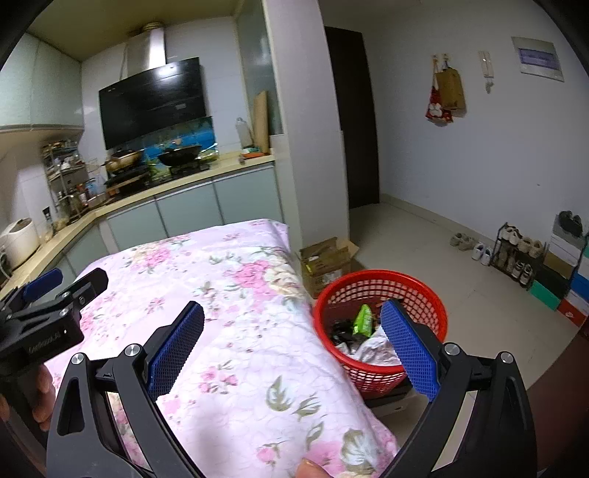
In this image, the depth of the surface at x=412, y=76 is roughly 142.2 centimeters.
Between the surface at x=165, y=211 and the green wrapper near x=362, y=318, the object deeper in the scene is the surface at x=165, y=211.
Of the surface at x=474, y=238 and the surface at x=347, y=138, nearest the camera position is the surface at x=474, y=238.
